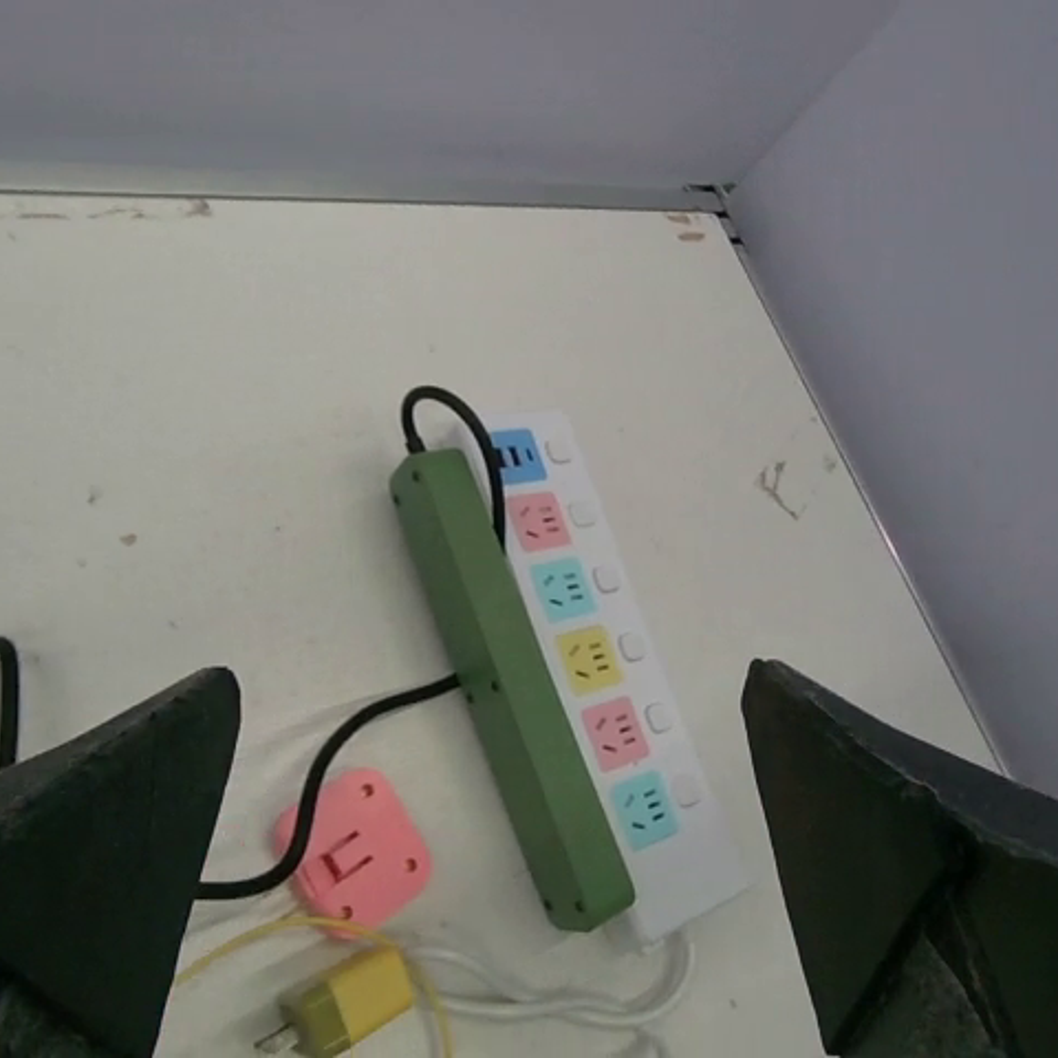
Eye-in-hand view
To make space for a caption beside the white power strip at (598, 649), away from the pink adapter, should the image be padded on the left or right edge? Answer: right
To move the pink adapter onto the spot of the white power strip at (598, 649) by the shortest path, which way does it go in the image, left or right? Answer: right
